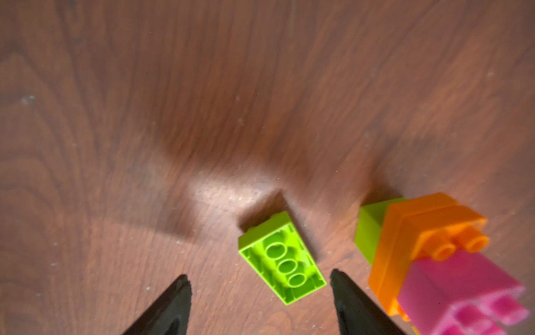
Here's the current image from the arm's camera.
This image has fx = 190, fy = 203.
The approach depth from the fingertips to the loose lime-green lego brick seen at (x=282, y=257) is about 21 millimeters.
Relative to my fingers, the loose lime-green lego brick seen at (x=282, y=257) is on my right.
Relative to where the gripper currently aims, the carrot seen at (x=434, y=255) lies 74 millimeters to the right and 21 millimeters up.
